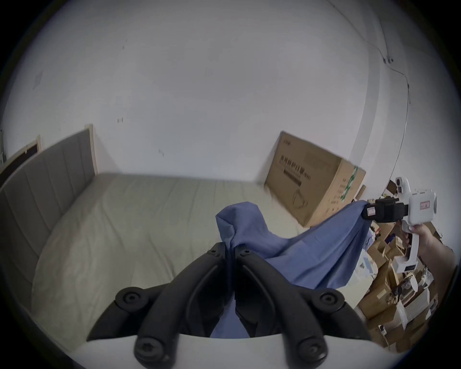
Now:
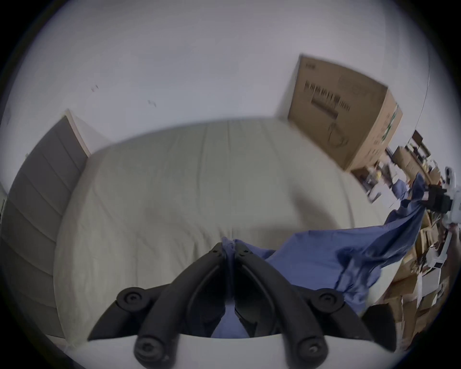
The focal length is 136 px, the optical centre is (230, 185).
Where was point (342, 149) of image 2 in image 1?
[303, 210]
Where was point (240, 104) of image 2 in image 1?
[228, 168]
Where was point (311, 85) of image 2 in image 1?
[284, 158]
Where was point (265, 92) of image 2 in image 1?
[249, 161]
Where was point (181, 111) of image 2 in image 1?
[182, 164]
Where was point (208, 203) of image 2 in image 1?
[192, 237]
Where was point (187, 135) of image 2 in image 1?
[184, 185]
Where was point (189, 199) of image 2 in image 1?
[180, 232]
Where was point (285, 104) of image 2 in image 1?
[264, 171]
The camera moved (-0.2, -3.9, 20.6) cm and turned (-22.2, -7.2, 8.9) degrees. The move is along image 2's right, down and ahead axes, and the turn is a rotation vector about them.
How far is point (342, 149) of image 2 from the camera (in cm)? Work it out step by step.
Match in image 1: (303, 210)
Lens distortion: too large to triangulate
Depth by eye ≈ 53.5 cm
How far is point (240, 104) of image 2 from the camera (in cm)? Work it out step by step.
Match in image 1: (228, 168)
Lens distortion: too large to triangulate
Depth by eye ≈ 77.0 cm
